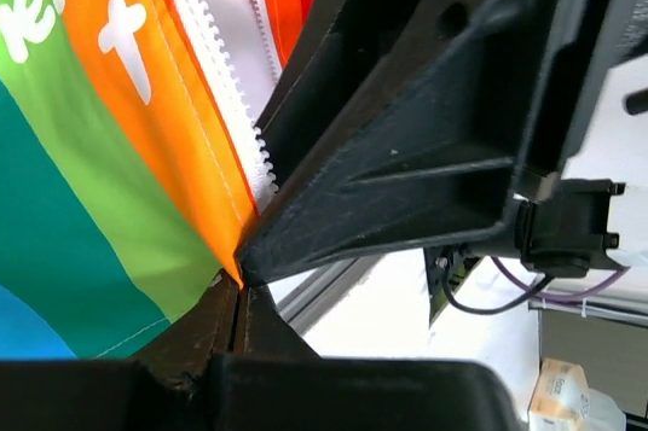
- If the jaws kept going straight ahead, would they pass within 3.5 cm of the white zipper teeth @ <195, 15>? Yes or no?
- no
